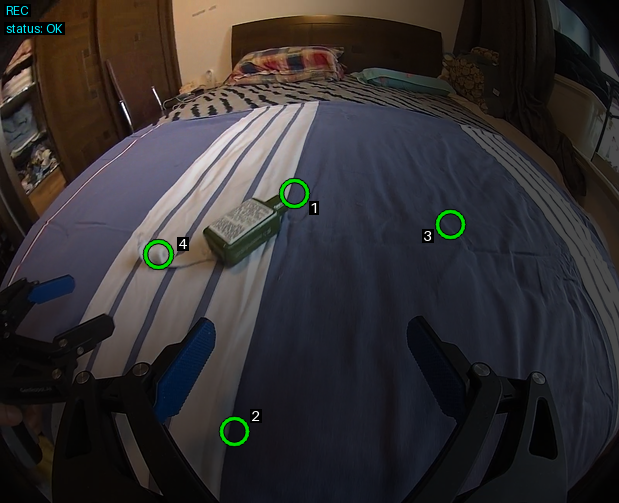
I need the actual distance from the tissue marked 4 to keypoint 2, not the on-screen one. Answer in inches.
6.6 inches.
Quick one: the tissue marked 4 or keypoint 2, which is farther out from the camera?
The tissue marked 4.
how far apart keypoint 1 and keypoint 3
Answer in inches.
7.1 inches.
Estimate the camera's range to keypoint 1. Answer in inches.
10.6 inches.
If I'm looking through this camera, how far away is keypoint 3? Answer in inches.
9.0 inches.
